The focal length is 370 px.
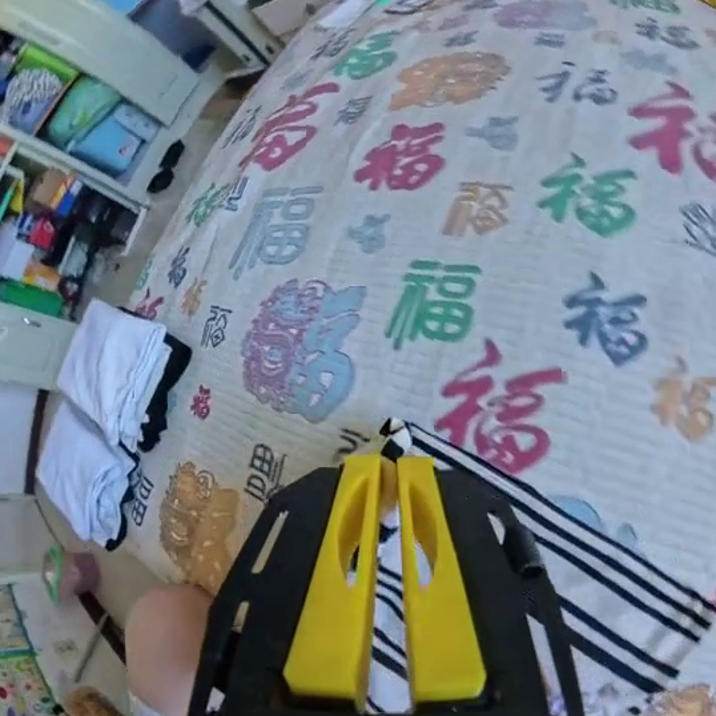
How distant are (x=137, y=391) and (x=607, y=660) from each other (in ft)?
2.28

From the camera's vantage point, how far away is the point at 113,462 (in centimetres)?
56.4

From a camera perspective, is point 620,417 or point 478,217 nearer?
point 620,417

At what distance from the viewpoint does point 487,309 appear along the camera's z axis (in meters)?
0.38

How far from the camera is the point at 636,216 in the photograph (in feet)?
1.09

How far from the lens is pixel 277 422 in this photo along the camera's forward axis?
1.521ft

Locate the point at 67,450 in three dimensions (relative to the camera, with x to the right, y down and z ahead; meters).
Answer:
(-0.560, 0.133, 0.584)

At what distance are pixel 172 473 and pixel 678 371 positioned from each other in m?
0.68

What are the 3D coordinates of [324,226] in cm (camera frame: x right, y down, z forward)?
(-4.9, -18.7, 52.9)

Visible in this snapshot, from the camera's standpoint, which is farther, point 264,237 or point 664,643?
point 264,237

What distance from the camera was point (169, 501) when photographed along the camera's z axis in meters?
0.54

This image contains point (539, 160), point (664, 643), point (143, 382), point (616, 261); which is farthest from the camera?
point (143, 382)

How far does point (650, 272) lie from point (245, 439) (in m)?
0.52

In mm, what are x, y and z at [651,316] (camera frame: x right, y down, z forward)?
(278, -60, 298)

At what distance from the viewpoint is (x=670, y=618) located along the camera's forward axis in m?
0.20

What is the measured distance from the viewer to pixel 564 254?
0.36 m

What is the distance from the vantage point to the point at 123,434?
53.8cm

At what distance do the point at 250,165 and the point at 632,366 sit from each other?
698 mm

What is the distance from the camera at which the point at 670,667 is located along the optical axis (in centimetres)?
17.5

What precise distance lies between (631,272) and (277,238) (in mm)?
469

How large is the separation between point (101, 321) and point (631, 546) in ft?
2.59

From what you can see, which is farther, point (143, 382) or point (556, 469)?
point (143, 382)

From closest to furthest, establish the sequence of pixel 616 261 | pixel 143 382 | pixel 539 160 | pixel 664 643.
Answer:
pixel 664 643 < pixel 616 261 < pixel 539 160 < pixel 143 382
